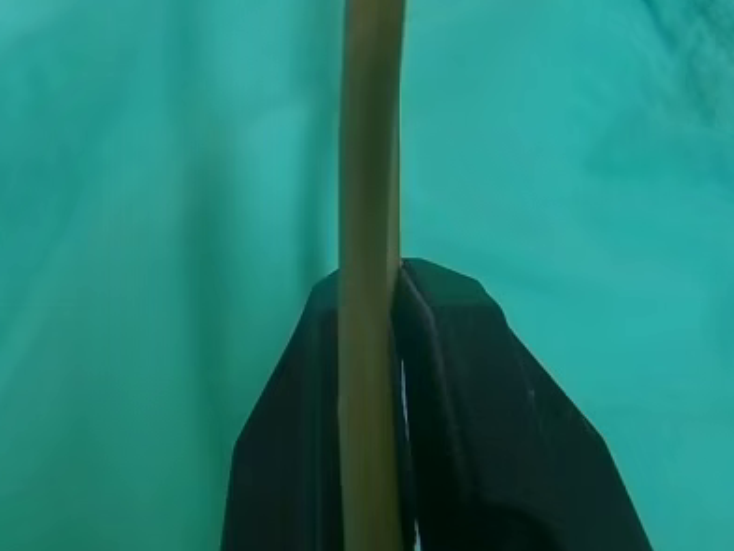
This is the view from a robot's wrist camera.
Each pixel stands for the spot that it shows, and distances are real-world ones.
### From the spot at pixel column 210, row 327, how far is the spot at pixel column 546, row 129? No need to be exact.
Straight line: 0.08 meters.

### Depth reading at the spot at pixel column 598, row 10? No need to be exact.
Somewhere near 0.17 meters.

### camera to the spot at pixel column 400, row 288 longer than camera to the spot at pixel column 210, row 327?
No

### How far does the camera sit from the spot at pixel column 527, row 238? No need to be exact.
Maybe 0.14 meters.

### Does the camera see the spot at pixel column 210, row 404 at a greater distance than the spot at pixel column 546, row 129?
No

